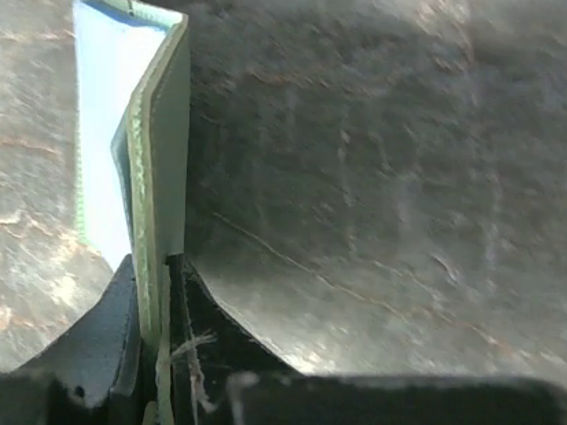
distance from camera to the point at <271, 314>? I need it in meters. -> 0.193 m
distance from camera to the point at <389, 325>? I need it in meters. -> 0.170 m
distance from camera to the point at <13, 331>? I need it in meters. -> 0.302 m
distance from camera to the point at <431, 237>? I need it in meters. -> 0.157 m
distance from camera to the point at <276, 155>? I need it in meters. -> 0.176 m
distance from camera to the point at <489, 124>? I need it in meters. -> 0.143 m
